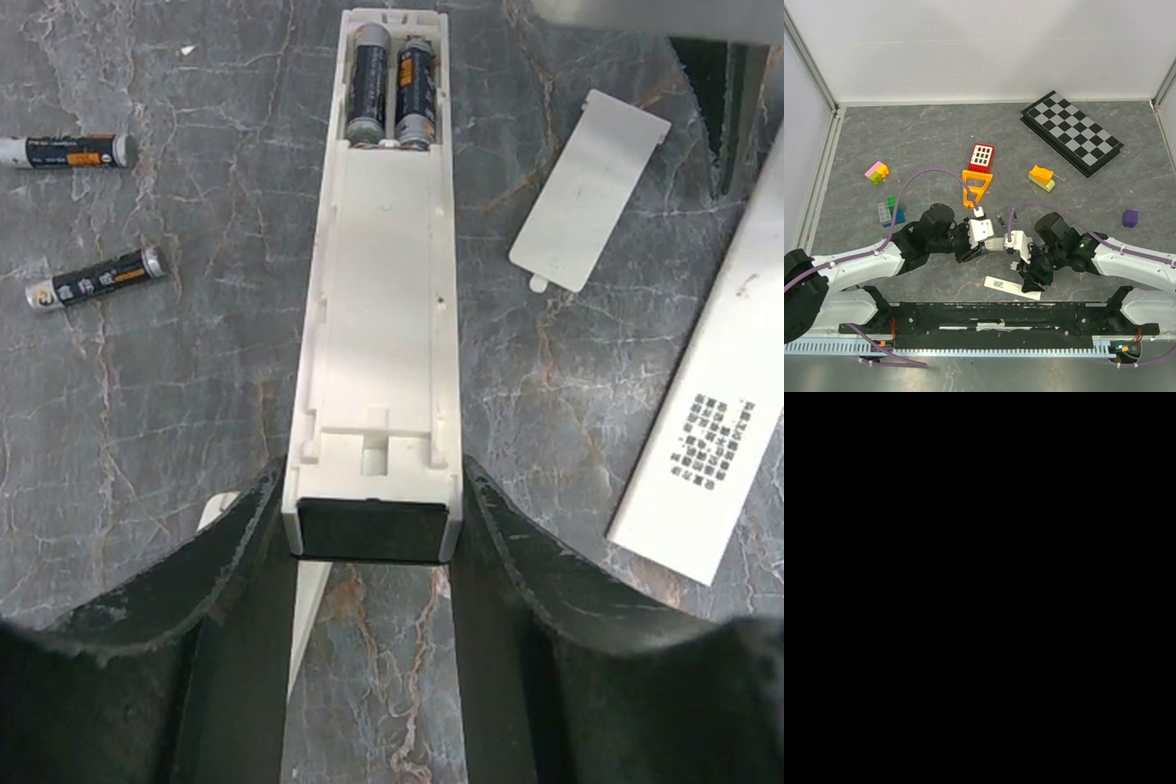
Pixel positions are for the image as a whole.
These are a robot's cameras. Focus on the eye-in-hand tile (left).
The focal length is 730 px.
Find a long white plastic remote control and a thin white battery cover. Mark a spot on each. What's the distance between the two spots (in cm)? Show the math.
Long white plastic remote control: pixel (372, 313), depth: about 13.9 cm
Thin white battery cover: pixel (588, 185), depth: about 21.7 cm
Difference in the image plane: about 7.8 cm
Depth difference = 21.7 - 13.9 = 7.8 cm
Total distance = sqrt(difference in the image plane^2 + depth difference^2) = sqrt(7.8^2 + 7.8^2) = 11.0 cm
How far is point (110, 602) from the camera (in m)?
0.080
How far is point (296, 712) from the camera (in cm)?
20.2
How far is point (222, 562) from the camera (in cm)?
9.1
